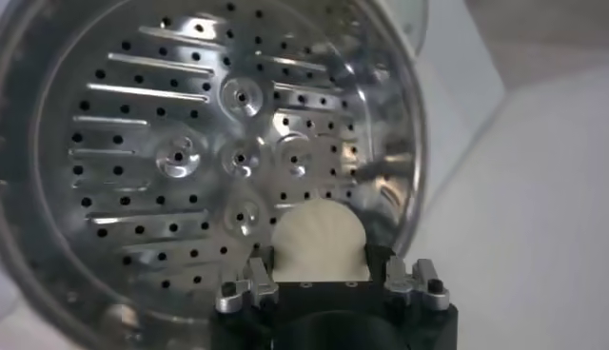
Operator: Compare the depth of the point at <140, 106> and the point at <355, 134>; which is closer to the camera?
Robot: the point at <140, 106>
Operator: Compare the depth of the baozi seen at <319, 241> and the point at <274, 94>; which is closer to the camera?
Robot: the baozi seen at <319, 241>
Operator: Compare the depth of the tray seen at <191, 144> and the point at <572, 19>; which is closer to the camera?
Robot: the tray seen at <191, 144>
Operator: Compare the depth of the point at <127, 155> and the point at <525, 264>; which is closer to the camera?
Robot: the point at <127, 155>
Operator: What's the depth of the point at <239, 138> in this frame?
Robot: 10.7 inches
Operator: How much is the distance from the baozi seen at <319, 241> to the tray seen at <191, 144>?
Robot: 5.0 inches
